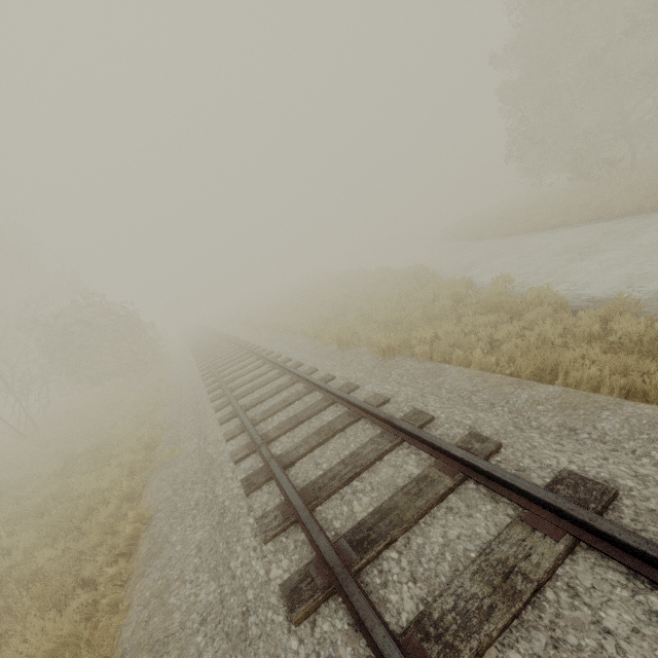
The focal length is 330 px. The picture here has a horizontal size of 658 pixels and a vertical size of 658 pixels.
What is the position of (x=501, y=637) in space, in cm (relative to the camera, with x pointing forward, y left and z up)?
(201, -105, -189)

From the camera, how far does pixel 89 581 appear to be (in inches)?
200

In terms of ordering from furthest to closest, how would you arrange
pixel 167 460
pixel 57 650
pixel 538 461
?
pixel 167 460, pixel 57 650, pixel 538 461

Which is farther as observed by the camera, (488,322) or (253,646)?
(488,322)

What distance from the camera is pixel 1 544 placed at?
6543 mm

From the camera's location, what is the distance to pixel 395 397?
5.29m

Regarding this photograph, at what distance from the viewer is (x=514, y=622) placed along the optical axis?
2.05 meters

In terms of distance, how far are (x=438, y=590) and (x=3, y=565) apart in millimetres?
7510

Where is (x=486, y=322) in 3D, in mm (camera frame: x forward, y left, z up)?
(7680, -3684, 156)

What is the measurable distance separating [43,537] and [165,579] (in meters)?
4.98

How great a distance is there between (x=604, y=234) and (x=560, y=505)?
13.8 m

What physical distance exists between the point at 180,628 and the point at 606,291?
389 inches

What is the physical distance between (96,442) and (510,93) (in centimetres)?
2984

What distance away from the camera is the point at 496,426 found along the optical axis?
3.80 m

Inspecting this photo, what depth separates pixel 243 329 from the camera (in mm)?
22141

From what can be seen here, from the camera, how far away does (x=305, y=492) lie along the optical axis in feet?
12.6

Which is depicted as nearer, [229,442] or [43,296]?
[229,442]

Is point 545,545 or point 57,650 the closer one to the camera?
point 545,545

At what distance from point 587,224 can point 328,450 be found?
640 inches

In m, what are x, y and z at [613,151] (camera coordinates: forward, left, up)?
(18.61, -16.08, 10.03)

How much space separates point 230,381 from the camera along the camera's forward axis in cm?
998

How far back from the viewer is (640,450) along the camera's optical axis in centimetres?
296

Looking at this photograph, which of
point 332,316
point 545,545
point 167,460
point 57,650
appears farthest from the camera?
point 332,316
